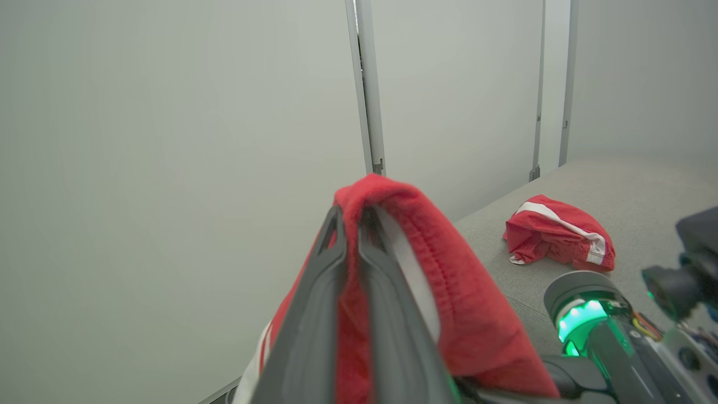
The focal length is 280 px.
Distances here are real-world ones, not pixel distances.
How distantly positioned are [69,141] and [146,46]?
0.202 m

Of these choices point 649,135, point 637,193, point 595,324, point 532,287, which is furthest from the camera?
point 649,135

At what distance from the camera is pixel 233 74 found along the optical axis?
554 millimetres

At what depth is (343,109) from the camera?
0.728 metres

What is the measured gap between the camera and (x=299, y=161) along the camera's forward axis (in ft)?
2.230

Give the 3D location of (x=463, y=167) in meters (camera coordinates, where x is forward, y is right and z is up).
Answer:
(1.105, 0.422, 0.103)

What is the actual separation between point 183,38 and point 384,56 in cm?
49.3

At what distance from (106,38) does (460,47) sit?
0.960 metres

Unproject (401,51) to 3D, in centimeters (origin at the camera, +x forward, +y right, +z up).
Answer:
(80.0, 12.7, 41.6)

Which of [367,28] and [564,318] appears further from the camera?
[367,28]

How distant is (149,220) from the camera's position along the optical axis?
0.514 metres

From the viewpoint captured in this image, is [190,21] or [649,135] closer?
[190,21]

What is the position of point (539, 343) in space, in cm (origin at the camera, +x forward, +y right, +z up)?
(40.6, 27.5, -22.9)

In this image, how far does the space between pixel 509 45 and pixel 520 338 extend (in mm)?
1346

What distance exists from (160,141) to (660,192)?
3.824ft

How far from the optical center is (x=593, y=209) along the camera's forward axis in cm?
62.9

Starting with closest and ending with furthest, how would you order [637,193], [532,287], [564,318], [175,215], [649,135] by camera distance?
1. [564,318]
2. [532,287]
3. [175,215]
4. [637,193]
5. [649,135]

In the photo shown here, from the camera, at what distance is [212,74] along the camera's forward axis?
0.532 meters

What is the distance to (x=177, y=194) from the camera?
21.01 inches

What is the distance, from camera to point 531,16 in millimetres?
1178

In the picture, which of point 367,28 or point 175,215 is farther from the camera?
point 367,28

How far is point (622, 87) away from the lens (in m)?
1.078

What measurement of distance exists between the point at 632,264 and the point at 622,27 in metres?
1.110
